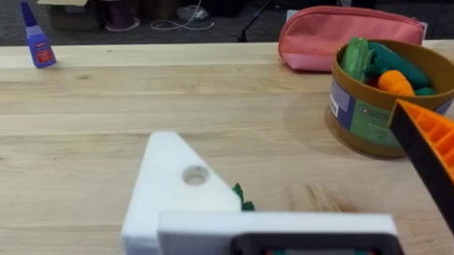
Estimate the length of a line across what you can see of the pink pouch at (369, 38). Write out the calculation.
Actual size ≈ 23.1 cm
Edges: (279, 38), (422, 38)
Size in pixels = 422 − 279 = 143 px
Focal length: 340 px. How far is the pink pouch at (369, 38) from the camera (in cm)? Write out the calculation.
Distance = focal length × actual size / size in pixels = 340 × 23.1 / 143 = 54.9 cm
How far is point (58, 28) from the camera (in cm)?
302.5
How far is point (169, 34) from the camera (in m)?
2.894
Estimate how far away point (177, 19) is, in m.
3.168
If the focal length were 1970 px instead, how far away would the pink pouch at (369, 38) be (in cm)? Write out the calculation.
Distance = focal length × actual size / size in pixels = 1970 × 23.1 / 143 = 318.2 cm
